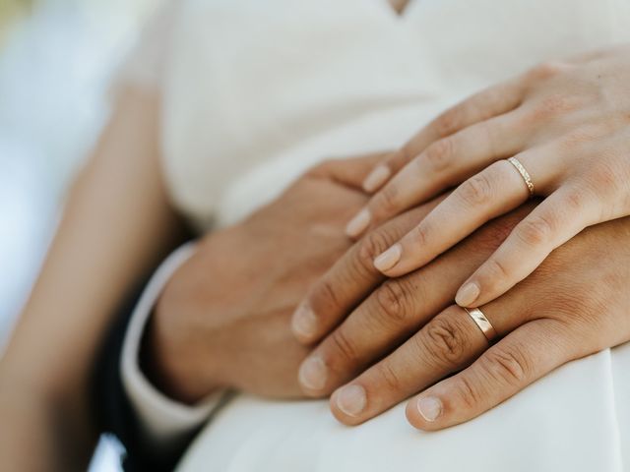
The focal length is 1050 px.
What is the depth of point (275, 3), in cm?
57.6
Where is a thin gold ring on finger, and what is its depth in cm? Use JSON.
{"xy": [523, 174], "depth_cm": 43.1}
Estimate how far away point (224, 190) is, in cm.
60.1
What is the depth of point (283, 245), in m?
0.513
